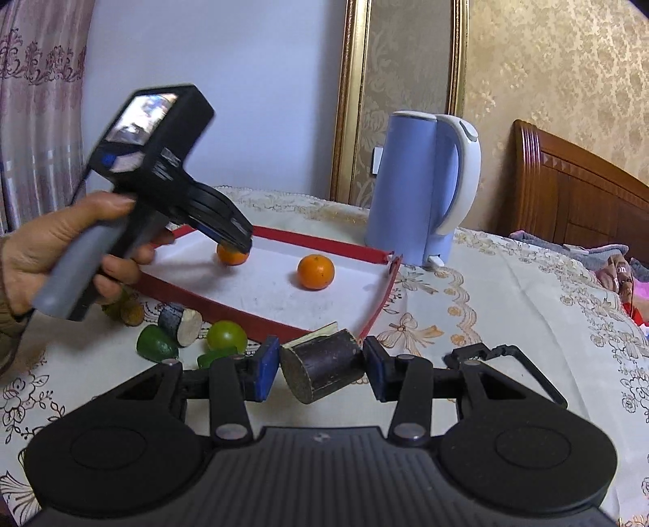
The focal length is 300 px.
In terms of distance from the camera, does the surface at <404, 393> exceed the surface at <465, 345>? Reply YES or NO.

NO

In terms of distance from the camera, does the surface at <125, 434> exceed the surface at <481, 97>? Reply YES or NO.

NO

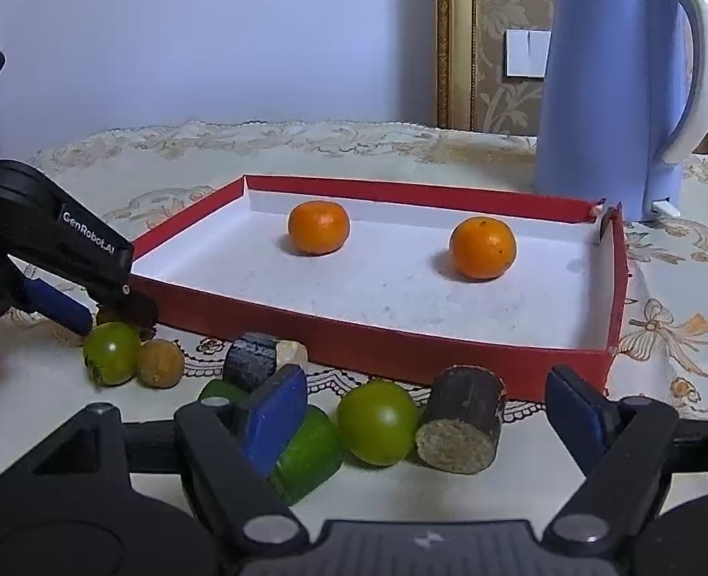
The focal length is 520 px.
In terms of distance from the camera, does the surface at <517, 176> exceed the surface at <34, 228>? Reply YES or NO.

YES

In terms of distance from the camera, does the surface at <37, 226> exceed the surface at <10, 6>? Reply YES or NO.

NO

